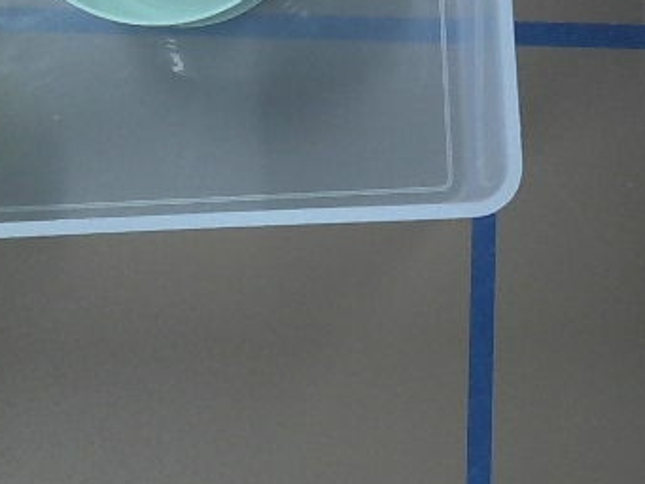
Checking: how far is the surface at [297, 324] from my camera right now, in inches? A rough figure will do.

14 in

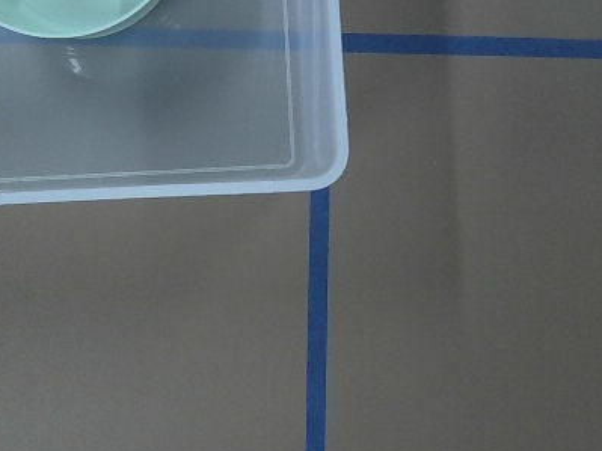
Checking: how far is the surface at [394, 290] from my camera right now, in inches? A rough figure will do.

14 in

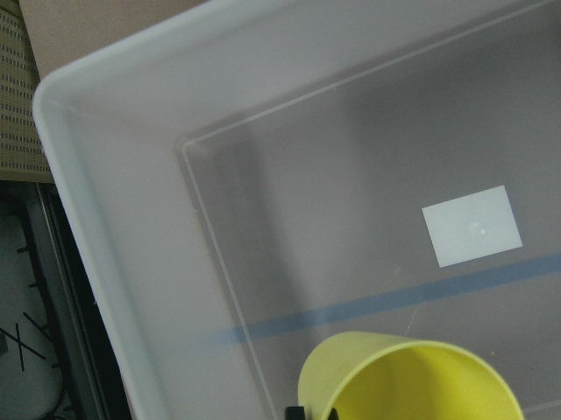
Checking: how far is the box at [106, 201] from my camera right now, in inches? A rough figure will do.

7 in

